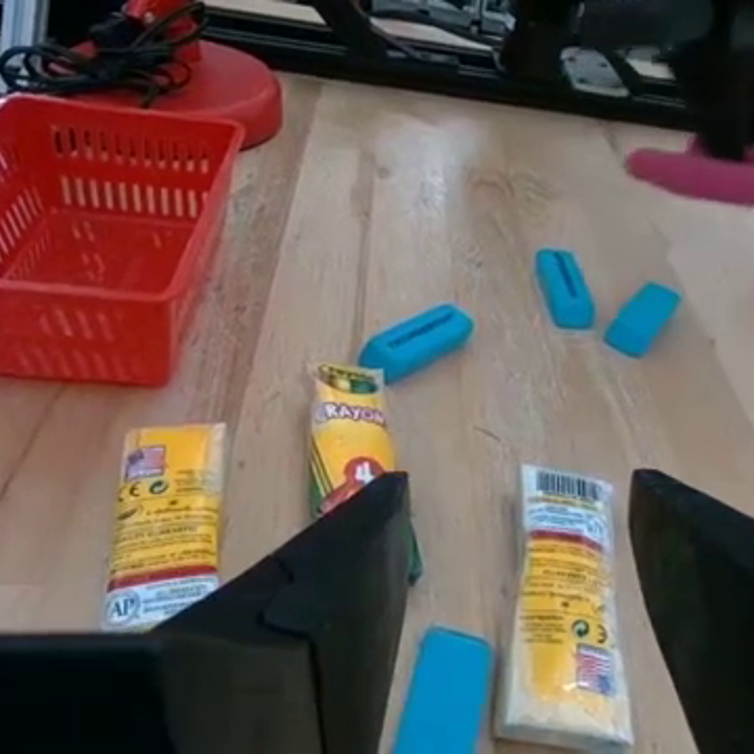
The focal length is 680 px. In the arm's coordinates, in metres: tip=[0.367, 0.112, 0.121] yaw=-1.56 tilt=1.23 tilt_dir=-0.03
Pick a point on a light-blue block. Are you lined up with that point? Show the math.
Light-blue block: pixel (449, 692)
Going straight down, the gripper lands: below the picture
Offset right in the picture ≈ 0.000 m
Offset up in the picture ≈ 0.022 m
Picture right, in the arm's axes = (cos(yaw), sin(yaw)) = (cos(-1.56), sin(-1.56)) = (0.011, -1.000)
Picture up, in the arm's axes = (-sin(yaw), cos(yaw)) = (1.000, 0.011)
Move = offset right × picture right + offset up × picture up = 0.000 × (0.011, -1.000) + 0.022 × (1.000, 0.011) = (0.022, 0.000) m
New position = tip + move = (0.367, 0.112) + (0.022, 0.000) = (0.389, 0.112) m
Distance to move = √(0.022² + 0.000²) = 0.022 m
Lined up (within 0.02 m)? 0.022 ≥ 0.02, so no
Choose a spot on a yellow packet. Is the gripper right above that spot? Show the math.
Yellow packet: pixel (566, 608)
Going straight down, the gripper lands: below the picture
Offset right in the picture ≈ 0.037 m
Offset up in the picture ≈ 0.048 m
Picture right, in the arm's axes = (cos(yaw), sin(yaw)) = (cos(-1.56), sin(-1.56)) = (0.011, -1.000)
Picture up, in the arm's axes = (-sin(yaw), cos(yaw)) = (1.000, 0.011)
Move = offset right × picture right + offset up × picture up = 0.037 × (0.011, -1.000) + 0.048 × (1.000, 0.011) = (0.048, -0.036) m
New position = tip + move = (0.367, 0.112) + (0.048, -0.036) = (0.415, 0.076) m
Distance to move = √(0.048² + (-0.036)²) = 0.060 m
Lined up (within 0.02 m)? 0.060 ≥ 0.02, so no
